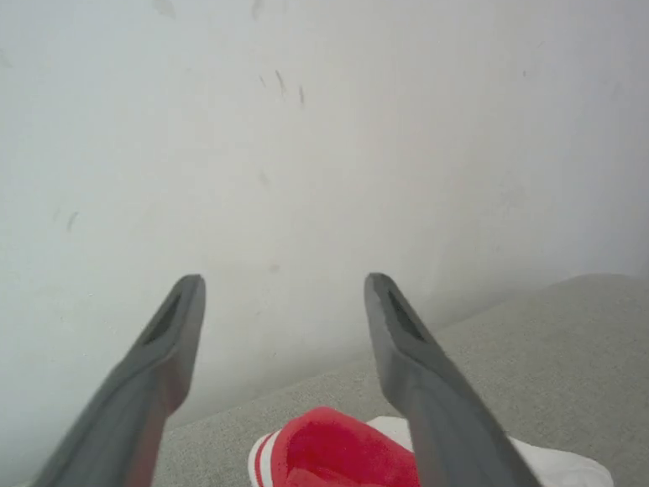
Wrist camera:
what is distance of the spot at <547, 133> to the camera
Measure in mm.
around 492 mm
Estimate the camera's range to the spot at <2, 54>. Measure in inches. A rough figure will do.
around 9 in
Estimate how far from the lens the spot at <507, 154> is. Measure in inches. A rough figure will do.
around 19 in
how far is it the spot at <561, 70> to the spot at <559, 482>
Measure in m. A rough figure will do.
around 0.40 m
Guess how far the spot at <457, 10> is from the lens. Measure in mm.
around 352 mm
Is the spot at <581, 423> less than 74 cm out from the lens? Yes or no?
yes
